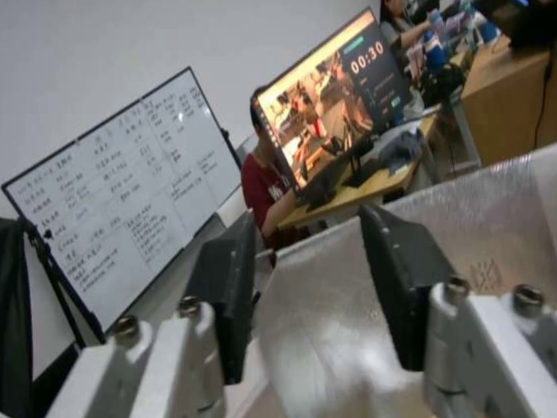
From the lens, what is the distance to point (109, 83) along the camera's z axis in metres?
2.089

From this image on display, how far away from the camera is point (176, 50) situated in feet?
7.699

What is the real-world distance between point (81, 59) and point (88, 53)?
0.176ft

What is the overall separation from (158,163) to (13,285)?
140.1 cm

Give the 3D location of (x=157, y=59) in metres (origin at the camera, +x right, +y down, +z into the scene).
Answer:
(-0.858, -0.793, 2.267)

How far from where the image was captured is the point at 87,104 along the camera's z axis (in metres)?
2.010

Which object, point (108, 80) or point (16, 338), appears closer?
point (16, 338)

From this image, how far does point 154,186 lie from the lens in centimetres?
220.2

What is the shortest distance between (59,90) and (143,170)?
1.943ft

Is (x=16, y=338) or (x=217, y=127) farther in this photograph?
(x=217, y=127)

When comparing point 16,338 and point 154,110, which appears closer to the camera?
point 16,338

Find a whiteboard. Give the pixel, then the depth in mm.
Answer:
[123,183], 2093 mm

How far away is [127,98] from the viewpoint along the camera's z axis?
84.53 inches

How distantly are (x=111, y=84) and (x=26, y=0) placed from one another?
542 mm

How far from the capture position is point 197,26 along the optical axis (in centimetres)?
244.5

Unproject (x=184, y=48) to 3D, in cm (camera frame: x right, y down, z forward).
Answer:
(-70.2, -89.4, 237.6)

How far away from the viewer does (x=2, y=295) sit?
2.828ft

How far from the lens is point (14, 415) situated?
797mm
